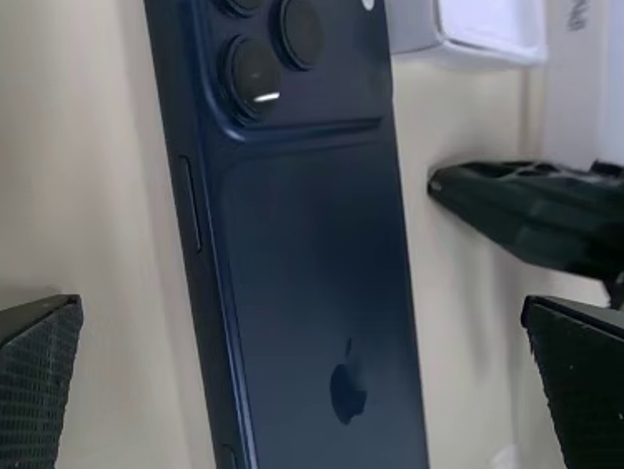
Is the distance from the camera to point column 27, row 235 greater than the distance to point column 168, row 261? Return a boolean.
false

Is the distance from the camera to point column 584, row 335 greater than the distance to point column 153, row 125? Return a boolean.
false

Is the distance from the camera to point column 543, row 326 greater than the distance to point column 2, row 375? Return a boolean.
true

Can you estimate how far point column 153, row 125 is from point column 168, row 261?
roughly 2.4 centimetres

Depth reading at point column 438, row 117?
Its depth is about 21.3 centimetres.

